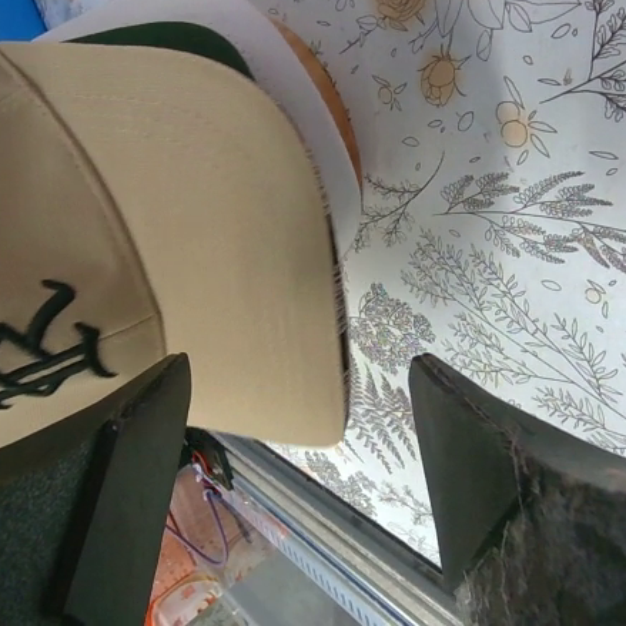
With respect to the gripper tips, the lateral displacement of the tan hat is 74 mm left.
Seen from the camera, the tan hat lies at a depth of 179 mm.
